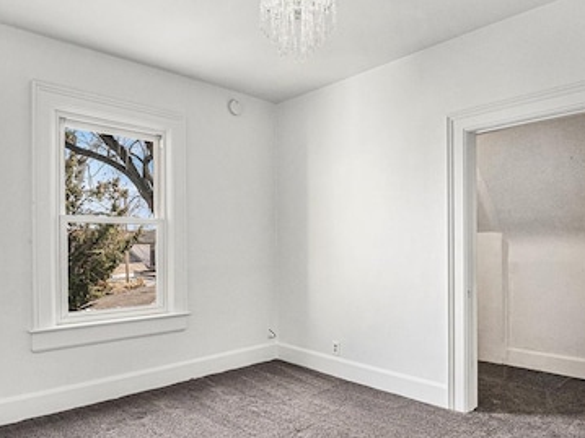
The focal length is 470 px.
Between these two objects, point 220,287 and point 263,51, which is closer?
point 263,51

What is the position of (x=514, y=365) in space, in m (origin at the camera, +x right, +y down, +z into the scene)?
(2.10, 1.40, 4.37)

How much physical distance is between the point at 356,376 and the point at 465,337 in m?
1.05

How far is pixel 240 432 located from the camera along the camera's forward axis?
2.85m

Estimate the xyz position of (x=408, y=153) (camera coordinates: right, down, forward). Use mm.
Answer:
(865, -480, 3531)

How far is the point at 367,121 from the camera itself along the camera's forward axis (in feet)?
12.6

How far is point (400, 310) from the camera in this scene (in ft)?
11.6

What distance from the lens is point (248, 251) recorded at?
4.42 m

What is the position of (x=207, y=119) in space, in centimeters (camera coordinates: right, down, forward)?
(-75, -87, 417)

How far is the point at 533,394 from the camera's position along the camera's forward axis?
11.5ft

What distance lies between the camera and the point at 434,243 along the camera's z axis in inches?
131

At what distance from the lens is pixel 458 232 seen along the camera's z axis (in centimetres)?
319

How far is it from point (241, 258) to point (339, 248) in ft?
3.11

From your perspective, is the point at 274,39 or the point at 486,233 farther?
the point at 486,233

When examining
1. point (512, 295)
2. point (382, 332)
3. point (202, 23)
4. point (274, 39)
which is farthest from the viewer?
point (512, 295)

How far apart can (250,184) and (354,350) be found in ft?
5.91

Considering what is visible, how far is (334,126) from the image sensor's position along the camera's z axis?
162 inches

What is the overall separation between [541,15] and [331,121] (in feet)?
5.78

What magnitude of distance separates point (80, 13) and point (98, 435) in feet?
8.45

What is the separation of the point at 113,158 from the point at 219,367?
1984 mm

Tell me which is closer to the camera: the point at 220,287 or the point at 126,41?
the point at 126,41

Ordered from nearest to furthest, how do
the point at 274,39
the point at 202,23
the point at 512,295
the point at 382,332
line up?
1. the point at 274,39
2. the point at 202,23
3. the point at 382,332
4. the point at 512,295

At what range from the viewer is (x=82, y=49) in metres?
3.43
